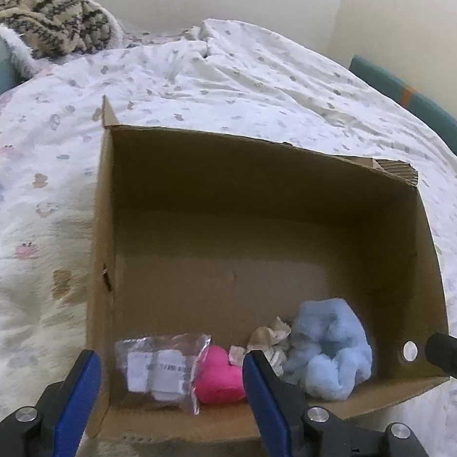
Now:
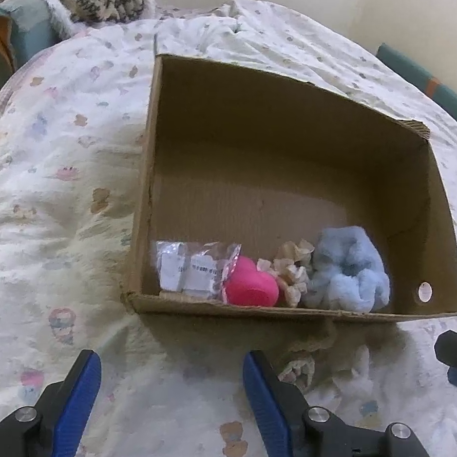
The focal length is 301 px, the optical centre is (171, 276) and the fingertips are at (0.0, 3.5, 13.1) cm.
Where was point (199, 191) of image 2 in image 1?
[166, 270]
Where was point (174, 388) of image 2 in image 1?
out of view
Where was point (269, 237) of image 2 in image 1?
[242, 315]
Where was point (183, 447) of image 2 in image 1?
out of view
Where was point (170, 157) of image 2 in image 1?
[133, 231]
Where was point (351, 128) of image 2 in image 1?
[331, 185]
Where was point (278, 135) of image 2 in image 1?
[250, 198]
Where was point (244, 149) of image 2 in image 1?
[213, 214]
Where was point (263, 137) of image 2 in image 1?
[233, 201]
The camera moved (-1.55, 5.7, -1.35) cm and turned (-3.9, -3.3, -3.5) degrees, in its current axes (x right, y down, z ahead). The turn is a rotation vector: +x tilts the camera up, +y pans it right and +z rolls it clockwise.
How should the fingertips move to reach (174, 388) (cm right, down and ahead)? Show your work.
In image 1: out of view, so can't triangulate
Depth by eye ~ 19.8 cm
Right of the camera ~ 0.2 cm
Down from the camera ~ 7.7 cm
From the fingertips = (right, down, depth) - fingertips = (0.2, 7.7, 19.8) - (0.0, 3.5, 13.1) = (0.2, 4.2, 6.7) cm
Between the fingers? no
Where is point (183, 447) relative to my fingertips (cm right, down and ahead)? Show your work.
In image 1: out of view, so can't triangulate
Depth by eye ~ 17.9 cm
Right of the camera ~ 0.8 cm
Down from the camera ~ 11.5 cm
From the fingertips = (right, down, depth) - fingertips = (0.8, 11.5, 17.9) - (0.0, 3.5, 13.1) = (0.8, 8.0, 4.8) cm
Between the fingers? no
